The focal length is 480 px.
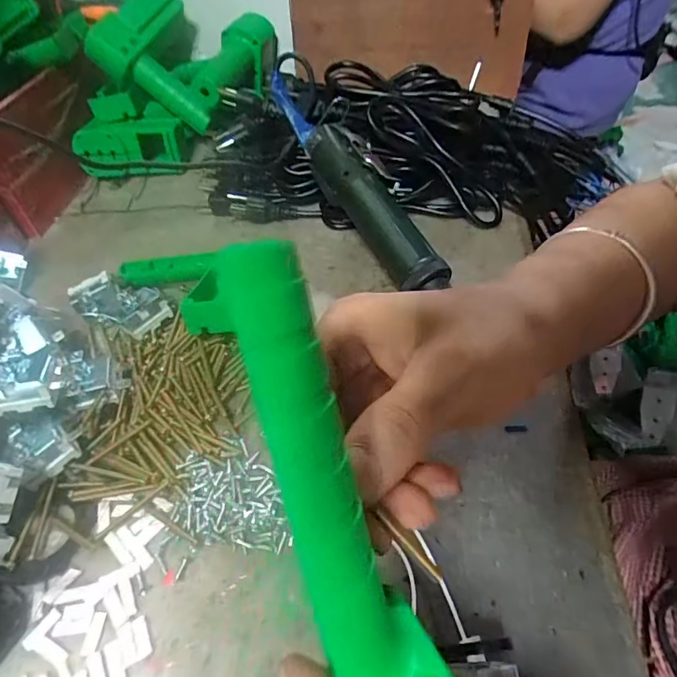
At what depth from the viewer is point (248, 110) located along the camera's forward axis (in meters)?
0.50

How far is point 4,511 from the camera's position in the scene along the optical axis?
27.4cm

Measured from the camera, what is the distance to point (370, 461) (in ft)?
0.46

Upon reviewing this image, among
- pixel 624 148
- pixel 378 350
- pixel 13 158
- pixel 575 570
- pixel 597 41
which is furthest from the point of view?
pixel 624 148

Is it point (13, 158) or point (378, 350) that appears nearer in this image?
point (378, 350)

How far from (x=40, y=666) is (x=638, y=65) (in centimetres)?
133.3

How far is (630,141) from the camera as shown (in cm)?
199.6

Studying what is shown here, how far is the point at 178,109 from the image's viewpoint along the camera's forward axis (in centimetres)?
57.4

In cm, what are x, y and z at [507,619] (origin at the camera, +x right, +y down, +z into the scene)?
(8.8, 14.5, 25.0)

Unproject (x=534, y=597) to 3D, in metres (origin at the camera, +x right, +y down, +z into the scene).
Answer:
(0.104, 0.137, 0.256)

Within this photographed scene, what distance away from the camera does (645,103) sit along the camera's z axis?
2.33 metres

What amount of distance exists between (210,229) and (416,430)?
423 mm

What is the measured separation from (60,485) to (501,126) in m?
0.50

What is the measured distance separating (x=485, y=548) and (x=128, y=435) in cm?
23.9

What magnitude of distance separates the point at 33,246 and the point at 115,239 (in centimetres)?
7.9

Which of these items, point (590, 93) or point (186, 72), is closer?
point (186, 72)

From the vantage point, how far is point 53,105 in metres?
0.52

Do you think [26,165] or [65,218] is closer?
[26,165]

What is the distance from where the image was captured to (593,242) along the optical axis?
0.826 feet

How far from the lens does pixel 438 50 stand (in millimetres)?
706

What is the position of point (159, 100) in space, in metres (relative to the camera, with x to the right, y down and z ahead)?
(-0.212, -0.281, 0.571)

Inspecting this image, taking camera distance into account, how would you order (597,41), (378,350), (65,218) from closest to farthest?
(378,350) < (65,218) < (597,41)

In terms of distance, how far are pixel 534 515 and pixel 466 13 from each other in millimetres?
629
